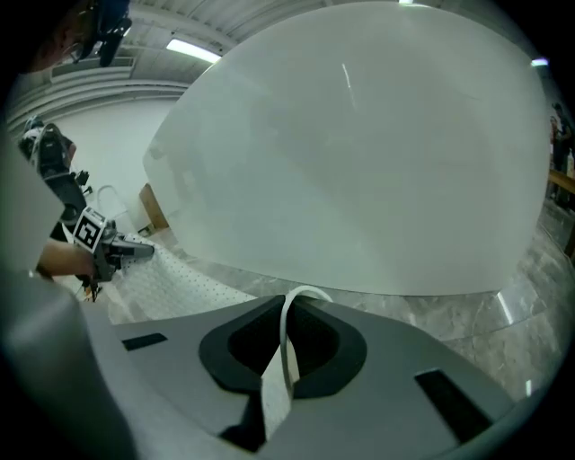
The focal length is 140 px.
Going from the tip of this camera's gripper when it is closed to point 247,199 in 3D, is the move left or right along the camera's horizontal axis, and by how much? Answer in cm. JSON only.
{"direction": "left", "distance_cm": 7.8}

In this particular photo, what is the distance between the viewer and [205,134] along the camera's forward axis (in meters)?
0.25

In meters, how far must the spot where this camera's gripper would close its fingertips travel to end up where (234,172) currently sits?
0.27

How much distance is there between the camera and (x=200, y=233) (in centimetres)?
48.7

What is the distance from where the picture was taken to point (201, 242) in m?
0.52

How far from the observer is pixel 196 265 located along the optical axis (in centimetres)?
57.1

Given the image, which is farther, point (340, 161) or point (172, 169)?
point (172, 169)

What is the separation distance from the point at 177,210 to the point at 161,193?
14.7cm

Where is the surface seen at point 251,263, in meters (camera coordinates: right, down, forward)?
(-0.110, 0.117, 0.435)

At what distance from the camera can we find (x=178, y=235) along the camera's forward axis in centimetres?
62.2

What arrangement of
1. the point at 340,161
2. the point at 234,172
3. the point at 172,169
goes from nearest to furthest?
the point at 340,161
the point at 234,172
the point at 172,169

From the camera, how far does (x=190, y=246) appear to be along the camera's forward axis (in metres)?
0.61

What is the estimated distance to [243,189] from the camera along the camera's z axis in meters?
0.29

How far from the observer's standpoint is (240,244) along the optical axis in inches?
16.05

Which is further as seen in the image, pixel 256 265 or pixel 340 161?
pixel 256 265

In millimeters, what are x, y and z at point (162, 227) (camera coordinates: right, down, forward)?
(-1857, -12, 1653)

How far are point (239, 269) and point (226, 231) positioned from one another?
0.17m

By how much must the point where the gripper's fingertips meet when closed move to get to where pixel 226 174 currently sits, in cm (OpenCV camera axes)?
(-12.6, -17.8, 18.2)

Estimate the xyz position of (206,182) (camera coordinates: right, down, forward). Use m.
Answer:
(-0.213, -0.125, 0.331)

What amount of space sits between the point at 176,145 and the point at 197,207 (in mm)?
209

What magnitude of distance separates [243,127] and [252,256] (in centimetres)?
34.0

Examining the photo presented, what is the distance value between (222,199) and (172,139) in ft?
0.86

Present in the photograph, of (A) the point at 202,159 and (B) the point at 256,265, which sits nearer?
(A) the point at 202,159

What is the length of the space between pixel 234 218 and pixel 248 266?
18.6 centimetres

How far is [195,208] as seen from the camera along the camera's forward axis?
41.7 centimetres

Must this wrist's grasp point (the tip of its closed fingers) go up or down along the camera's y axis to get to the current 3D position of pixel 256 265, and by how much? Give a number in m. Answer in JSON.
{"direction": "down", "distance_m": 0.067}

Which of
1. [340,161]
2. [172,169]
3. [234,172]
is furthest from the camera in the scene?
[172,169]
